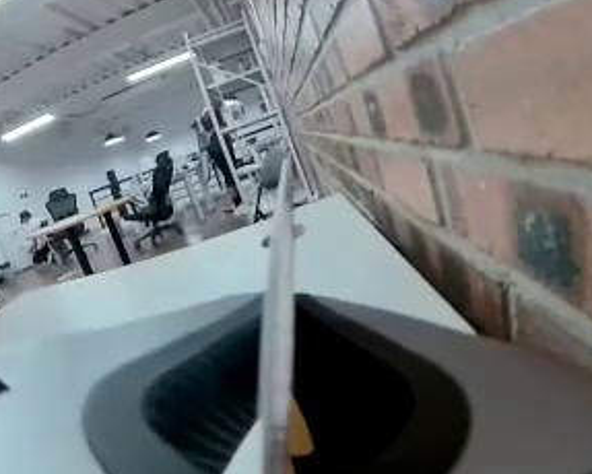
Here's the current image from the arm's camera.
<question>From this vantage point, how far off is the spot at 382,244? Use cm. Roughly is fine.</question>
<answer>About 28 centimeters</answer>
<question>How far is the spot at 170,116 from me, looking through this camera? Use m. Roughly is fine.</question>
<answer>About 3.74 meters</answer>
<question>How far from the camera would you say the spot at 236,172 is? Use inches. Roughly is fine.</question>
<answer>About 107 inches</answer>
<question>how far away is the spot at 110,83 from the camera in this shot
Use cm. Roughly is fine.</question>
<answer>About 342 centimeters</answer>
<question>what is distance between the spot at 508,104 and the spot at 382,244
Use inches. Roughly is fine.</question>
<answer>About 7 inches</answer>
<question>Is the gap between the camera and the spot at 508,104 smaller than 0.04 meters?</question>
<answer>No</answer>
